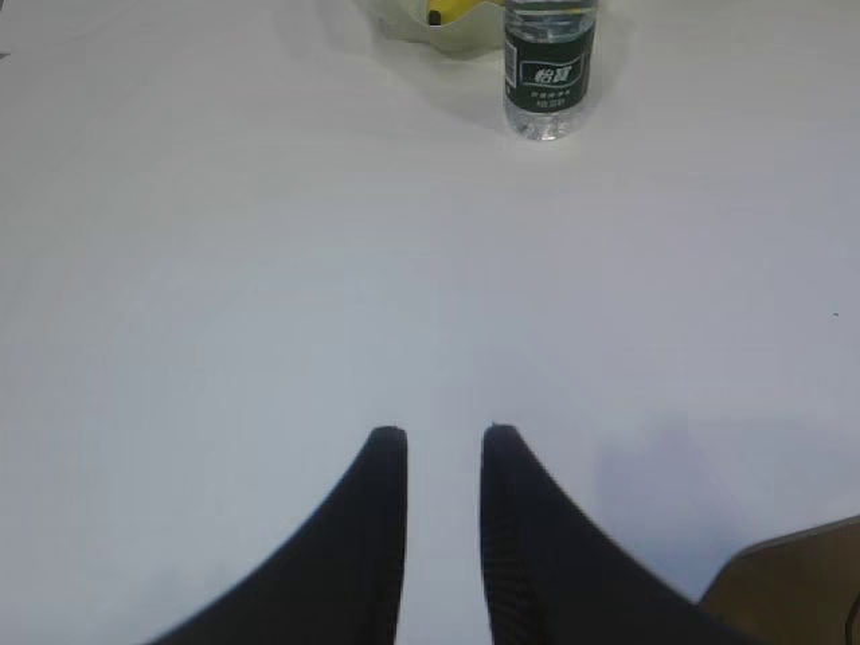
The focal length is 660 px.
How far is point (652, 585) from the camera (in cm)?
7.2
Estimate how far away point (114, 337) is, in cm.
40.8
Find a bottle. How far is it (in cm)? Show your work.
Location: (547, 32)
Endpoints: (505, 70), (589, 70)
Size in the image = 589 - 505 = 84 px
Physical size ≈ 5.4 cm
Distance = focal length * physical size / size in the image = 660 * 5.4 / 84 = 42.4 cm
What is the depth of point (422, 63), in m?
0.548
